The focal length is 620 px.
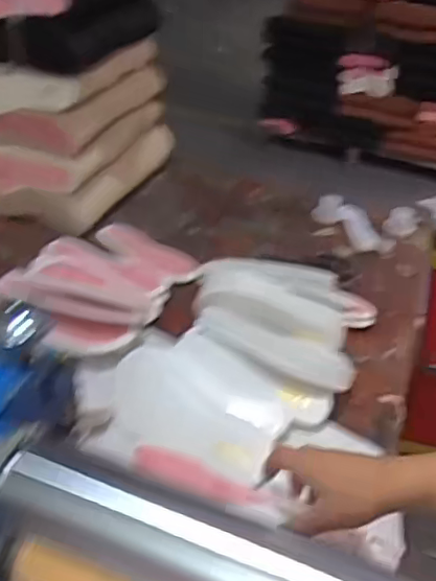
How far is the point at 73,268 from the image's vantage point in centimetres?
99.8

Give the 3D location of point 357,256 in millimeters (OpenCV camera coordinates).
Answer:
(260, -63, 1149)

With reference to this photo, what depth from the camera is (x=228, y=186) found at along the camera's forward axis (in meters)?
1.301

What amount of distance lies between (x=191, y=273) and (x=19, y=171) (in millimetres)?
358

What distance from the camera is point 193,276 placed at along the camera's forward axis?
1.034 metres

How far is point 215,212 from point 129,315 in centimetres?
39.2

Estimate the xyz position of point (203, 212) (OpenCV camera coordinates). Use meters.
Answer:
(-0.028, -0.151, 1.201)

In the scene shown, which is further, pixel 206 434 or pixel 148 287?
pixel 148 287

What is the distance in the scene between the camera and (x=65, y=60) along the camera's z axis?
3.357ft

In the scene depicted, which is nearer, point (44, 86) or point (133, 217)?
point (44, 86)

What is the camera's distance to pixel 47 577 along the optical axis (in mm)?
387

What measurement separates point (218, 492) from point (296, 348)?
0.817 feet

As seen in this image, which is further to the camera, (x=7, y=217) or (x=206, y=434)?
(x=7, y=217)

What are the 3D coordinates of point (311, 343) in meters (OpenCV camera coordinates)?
(0.135, 0.076, 0.902)

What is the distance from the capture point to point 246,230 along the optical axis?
3.887ft

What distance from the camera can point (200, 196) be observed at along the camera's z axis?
48.20 inches

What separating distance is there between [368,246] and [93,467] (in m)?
0.903

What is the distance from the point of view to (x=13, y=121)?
1.041 meters

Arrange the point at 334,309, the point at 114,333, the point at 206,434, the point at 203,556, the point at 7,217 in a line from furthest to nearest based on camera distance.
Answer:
the point at 7,217 → the point at 334,309 → the point at 114,333 → the point at 206,434 → the point at 203,556

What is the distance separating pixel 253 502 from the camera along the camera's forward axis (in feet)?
2.278

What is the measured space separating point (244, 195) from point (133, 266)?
0.346 metres

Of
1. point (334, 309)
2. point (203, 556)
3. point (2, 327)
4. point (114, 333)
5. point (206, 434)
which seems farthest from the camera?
point (334, 309)

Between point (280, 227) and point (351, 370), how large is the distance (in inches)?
17.39
